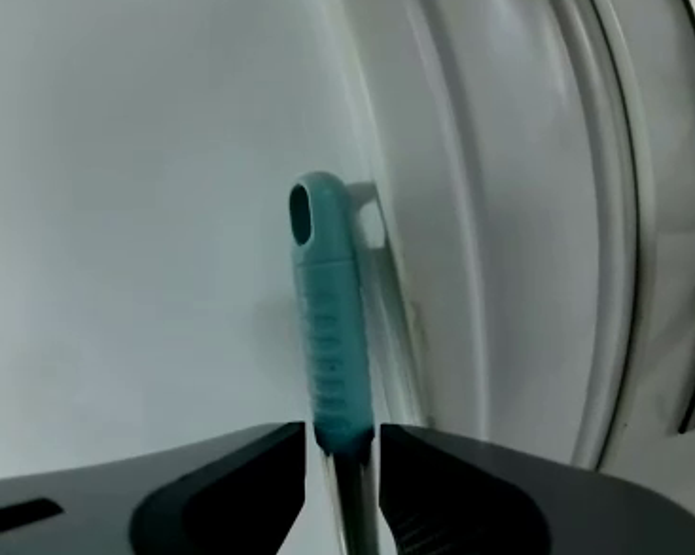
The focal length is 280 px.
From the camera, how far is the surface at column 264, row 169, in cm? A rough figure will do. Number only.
10
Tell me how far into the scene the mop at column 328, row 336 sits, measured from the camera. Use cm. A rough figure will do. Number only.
9
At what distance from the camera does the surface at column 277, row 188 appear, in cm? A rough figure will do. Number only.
10
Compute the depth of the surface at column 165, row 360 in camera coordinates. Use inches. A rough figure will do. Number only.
5
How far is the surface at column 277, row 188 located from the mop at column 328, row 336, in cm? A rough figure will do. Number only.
6
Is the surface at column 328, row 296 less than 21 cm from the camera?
Yep.
